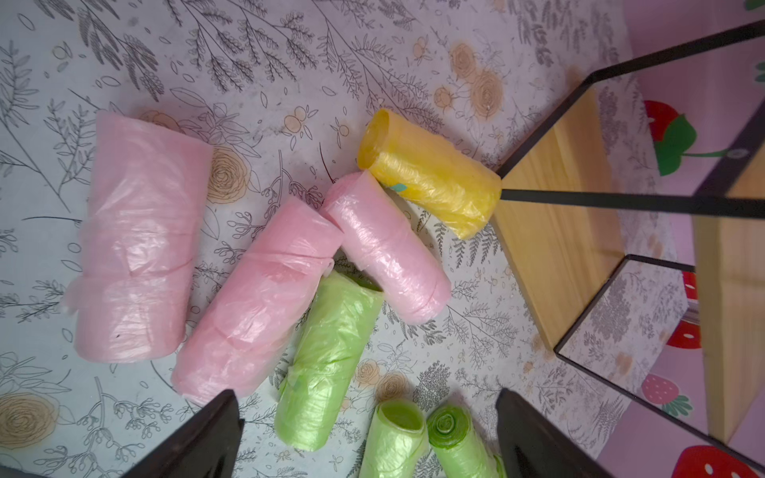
Horizontally, is the gripper on the left of the yellow roll seen at x=410, y=158?
[A] No
[B] Yes
[B] Yes

Judging by the photo, are the gripper fingertips left of the light green roll seen at x=397, y=439 or right of it?
[A] left
[B] right
[A] left

Is the pink roll seen at x=383, y=247 within 6 cm of the gripper's fingertips, taking the shortest straight path?
[A] No
[B] Yes
[A] No

Tell me whether the yellow roll seen at x=410, y=158 needs to go down or up in the image to reach the pink roll seen at x=383, y=247.
[A] down
[B] up
[A] down

In this photo, which way must the yellow roll seen at x=410, y=158 travel vertically to reach the light green roll seen at x=397, y=439: up or down?
[A] up
[B] down
[B] down

